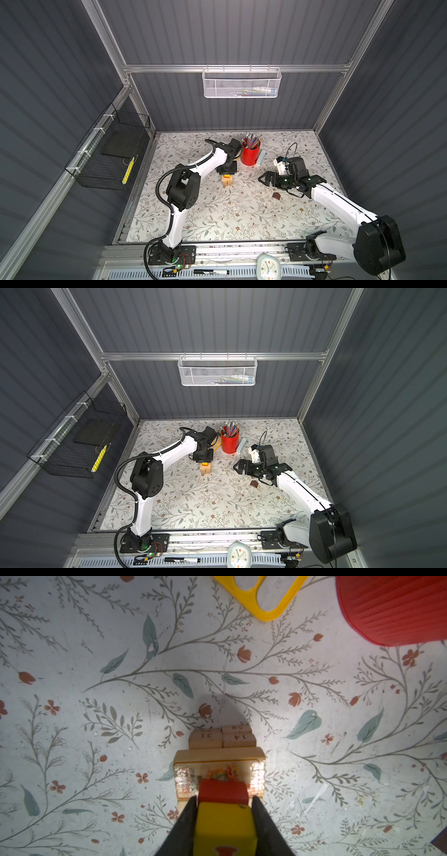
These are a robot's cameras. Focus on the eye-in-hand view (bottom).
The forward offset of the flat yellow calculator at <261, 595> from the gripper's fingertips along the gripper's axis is 2.6 in.
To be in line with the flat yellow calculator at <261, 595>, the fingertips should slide 1.1 in to the right.
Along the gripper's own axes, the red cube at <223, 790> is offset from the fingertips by 0.0 in to the right, 0.3 in up and 0.2 in forward.
